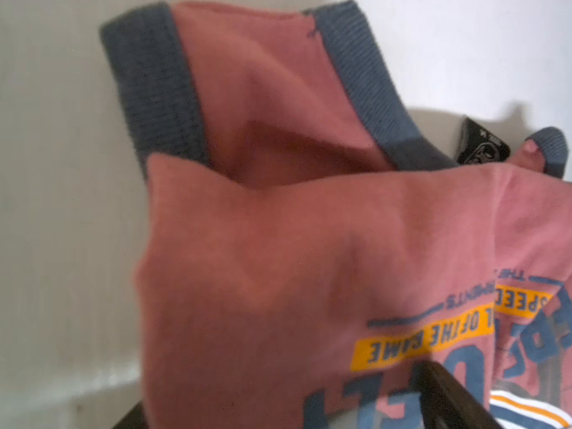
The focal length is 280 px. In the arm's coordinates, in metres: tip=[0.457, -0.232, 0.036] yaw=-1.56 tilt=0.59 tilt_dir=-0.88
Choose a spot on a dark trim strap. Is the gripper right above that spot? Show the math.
Dark trim strap: at (139, 36)
Spot straight below the gripper: (307, 381)
Error right in the picture ≈ -0.043 m
Error up in the picture ≈ 0.097 m
Picture right, in the arm's axes = (cos(yaw), sin(yaw)) = (cos(-1.56), sin(-1.56)) = (0.011, -1.000)
Picture up, in the arm's axes = (-sin(yaw), cos(yaw)) = (1.000, 0.011)
Move = error right * picture right + error up * picture up = -0.043 * (0.011, -1.000) + 0.097 * (1.000, 0.011) = (0.097, 0.044) m
New position = tip + move = (0.457, -0.232) + (0.097, 0.044) = (0.554, -0.188) m
Length of the move = sqrt(0.097^2 + 0.044^2) = 0.107 m
Lined up (within 0.02 m)? 0.107 >= 0.02, so no
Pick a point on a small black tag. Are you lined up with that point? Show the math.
Small black tag: at (484, 148)
Spot straight below the gripper: (307, 381)
Error right in the picture ≈ 0.101 m
Error up in the picture ≈ 0.077 m
Picture right, in the arm's axes = (cos(yaw), sin(yaw)) = (cos(-1.56), sin(-1.56)) = (0.011, -1.000)
Picture up, in the arm's axes = (-sin(yaw), cos(yaw)) = (1.000, 0.011)
Move = error right * picture right + error up * picture up = 0.101 * (0.011, -1.000) + 0.077 * (1.000, 0.011) = (0.078, -0.100) m
New position = tip + move = (0.457, -0.232) + (0.078, -0.100) = (0.535, -0.332) m
Length of the move = sqrt(0.078^2 + (-0.100)^2) = 0.127 m
Lined up (within 0.02 m)? 0.127 >= 0.02, so no
